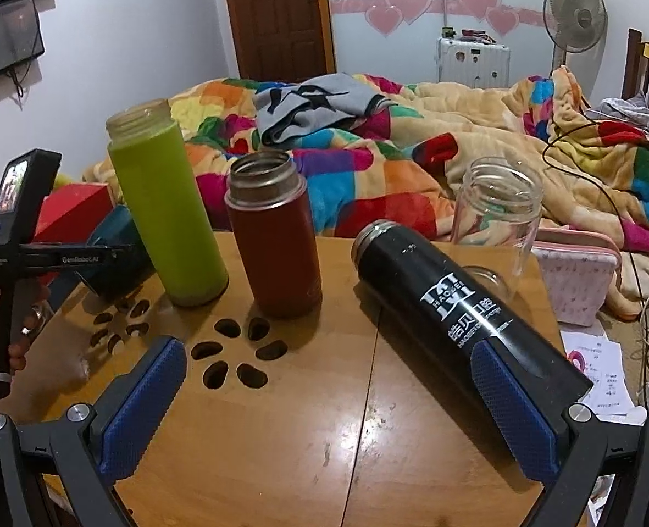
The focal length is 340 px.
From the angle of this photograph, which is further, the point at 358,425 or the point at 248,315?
the point at 248,315

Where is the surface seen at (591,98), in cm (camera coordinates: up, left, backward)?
(89.7, -149.5, -128.6)

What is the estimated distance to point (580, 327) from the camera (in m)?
0.42

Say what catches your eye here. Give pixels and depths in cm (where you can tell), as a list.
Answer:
- red-brown flask (273, 232): 22.9 cm
- table (306, 457): 19.1 cm
- teal cup (116, 232): 30.6 cm
- black flask (465, 314): 19.4 cm
- clear jar (495, 216)
- green bottle (166, 210): 24.2 cm

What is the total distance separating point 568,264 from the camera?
38.0cm

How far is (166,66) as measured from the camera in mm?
1749

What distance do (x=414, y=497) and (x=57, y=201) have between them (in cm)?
75.9

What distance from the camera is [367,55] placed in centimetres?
183.1

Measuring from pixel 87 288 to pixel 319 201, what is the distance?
36.7 cm

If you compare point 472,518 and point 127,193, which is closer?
point 472,518

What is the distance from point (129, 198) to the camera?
0.769 ft

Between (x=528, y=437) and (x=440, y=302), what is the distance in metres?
0.14

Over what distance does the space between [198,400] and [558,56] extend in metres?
2.22

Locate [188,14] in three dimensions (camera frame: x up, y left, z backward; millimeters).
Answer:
(1783, 991, -1817)

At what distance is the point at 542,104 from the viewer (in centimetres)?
69.2

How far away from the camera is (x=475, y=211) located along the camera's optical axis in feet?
0.73

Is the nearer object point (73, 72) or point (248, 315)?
point (248, 315)

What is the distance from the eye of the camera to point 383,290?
24.9 cm
